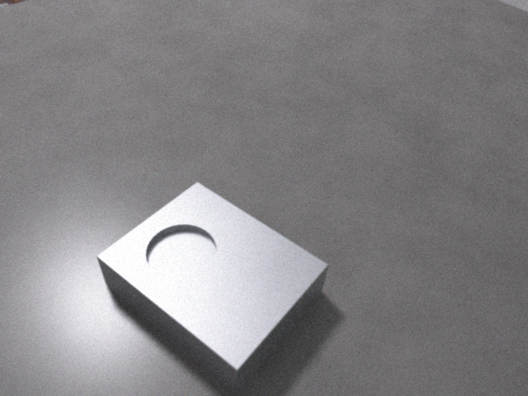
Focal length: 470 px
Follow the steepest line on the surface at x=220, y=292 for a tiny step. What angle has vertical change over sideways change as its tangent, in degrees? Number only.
0
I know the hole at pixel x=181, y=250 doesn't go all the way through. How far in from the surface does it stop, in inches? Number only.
0.2
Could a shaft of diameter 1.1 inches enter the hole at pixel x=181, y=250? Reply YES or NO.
YES.
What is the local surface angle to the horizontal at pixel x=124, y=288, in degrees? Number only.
90
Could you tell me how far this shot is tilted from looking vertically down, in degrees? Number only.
44
